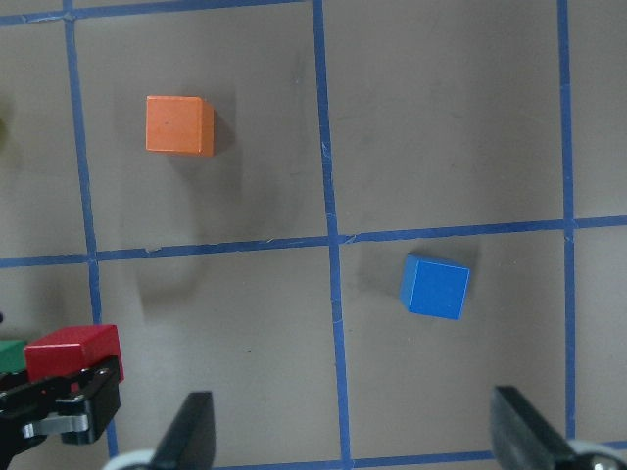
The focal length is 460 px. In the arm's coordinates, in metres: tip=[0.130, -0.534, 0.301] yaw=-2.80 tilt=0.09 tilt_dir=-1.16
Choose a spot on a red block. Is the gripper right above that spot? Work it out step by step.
Red block: at (71, 350)
Where the gripper would land: (330, 284)
Offset right in the image ≈ -0.193 m
Offset up in the image ≈ -0.026 m
Image right, in the arm's axes = (cos(yaw), sin(yaw)) = (cos(-2.80), sin(-2.80)) = (-0.942, -0.335)
Image up, in the arm's axes = (-sin(yaw), cos(yaw)) = (0.335, -0.942)
Move = offset right × image right + offset up × image up = -0.193 × (-0.942, -0.335) + (-0.026) × (0.335, -0.942) = (0.173, 0.089) m
Goal = tip + move = (0.130, -0.534) + (0.173, 0.089) = (0.303, -0.445) m
Distance to move = √(0.173² + 0.089²) = 0.195 m
Lined up (within 0.02 m)? 0.195 ≥ 0.02, so no
